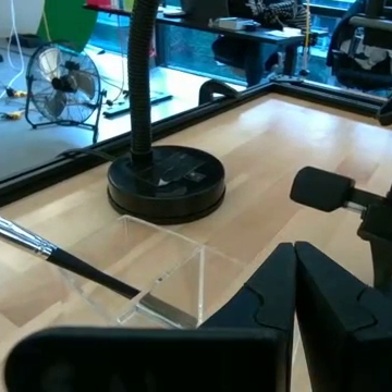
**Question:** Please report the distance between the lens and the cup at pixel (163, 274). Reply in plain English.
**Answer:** Roughly 29.7 centimetres.

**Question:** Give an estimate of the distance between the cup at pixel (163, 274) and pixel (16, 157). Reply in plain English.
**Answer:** It's about 228.5 centimetres.

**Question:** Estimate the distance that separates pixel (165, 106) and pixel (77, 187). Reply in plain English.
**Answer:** approx 289.2 centimetres

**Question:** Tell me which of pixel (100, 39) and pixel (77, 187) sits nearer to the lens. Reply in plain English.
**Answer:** Pixel (77, 187) sits closer.

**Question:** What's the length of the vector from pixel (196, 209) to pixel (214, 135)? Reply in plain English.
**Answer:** Around 22.2 centimetres, point to point.

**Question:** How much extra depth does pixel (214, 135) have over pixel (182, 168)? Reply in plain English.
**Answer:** Around 15.9 centimetres, I think.

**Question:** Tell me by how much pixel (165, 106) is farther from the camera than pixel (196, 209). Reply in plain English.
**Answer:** Pixel (165, 106) sits 283.4 centimetres further back.

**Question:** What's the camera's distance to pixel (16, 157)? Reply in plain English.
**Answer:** The depth is 230.9 centimetres.

